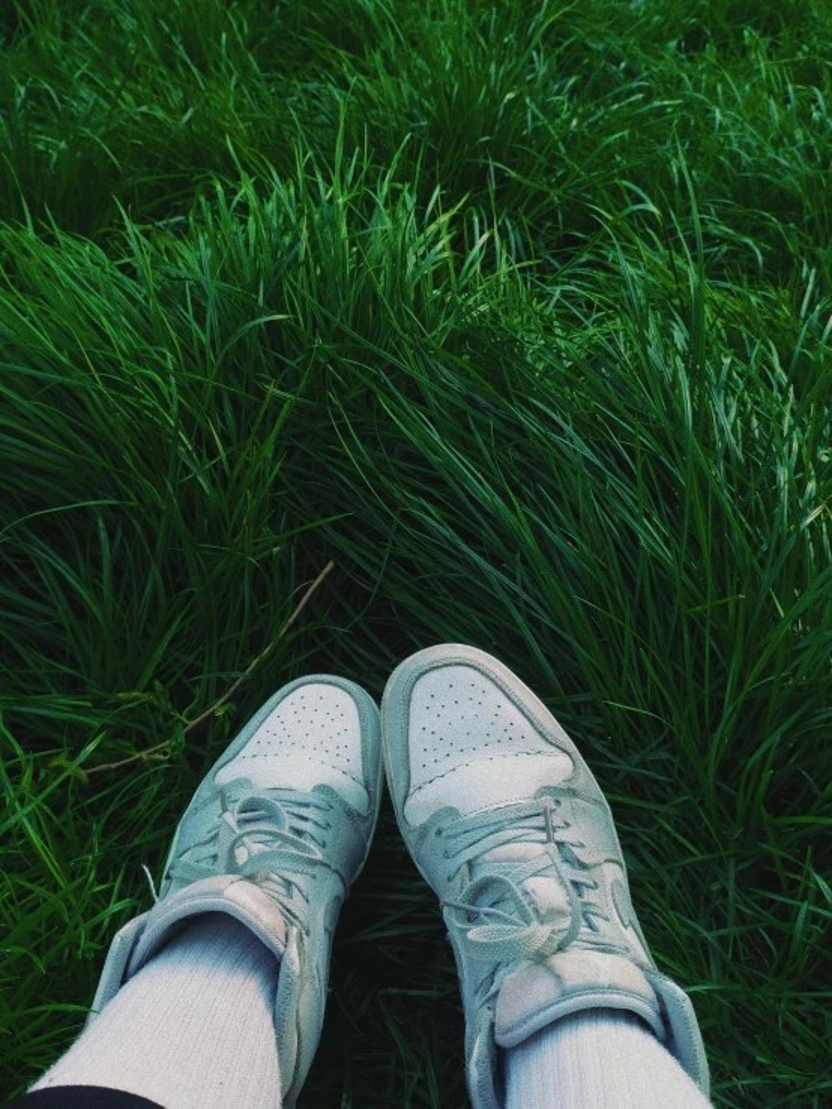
Input: How far away from the viewer does the shoe tongue at pixel 571,992 sit, in meters? Answer in a sentence.
Output: It's about 0.765 m away.
